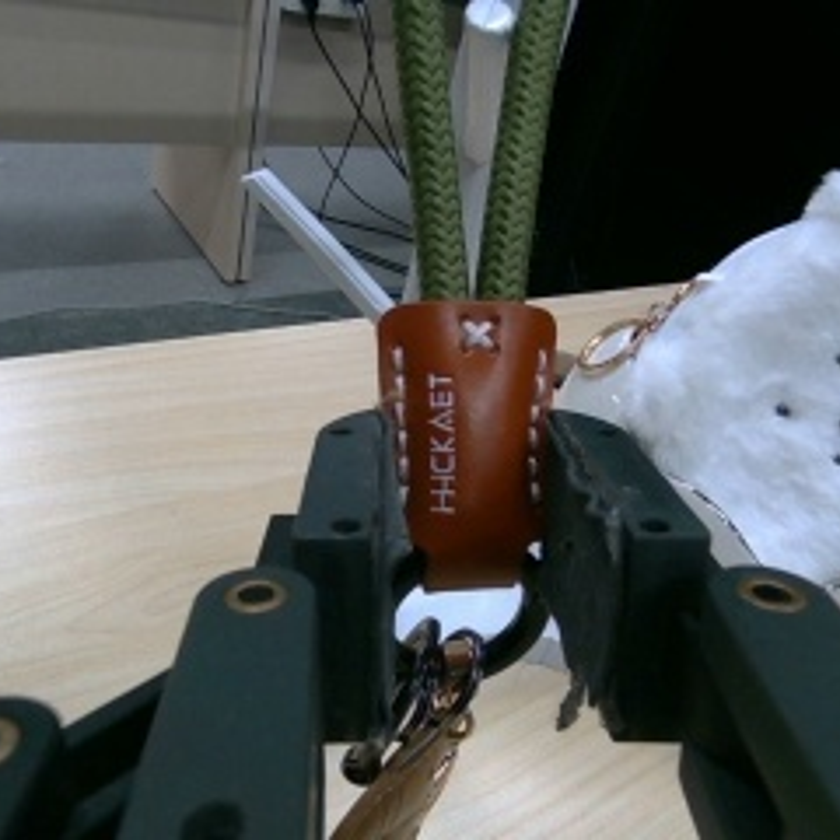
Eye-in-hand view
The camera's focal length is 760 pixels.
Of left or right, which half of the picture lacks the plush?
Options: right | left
left
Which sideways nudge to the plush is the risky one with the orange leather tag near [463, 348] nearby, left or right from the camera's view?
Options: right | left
left
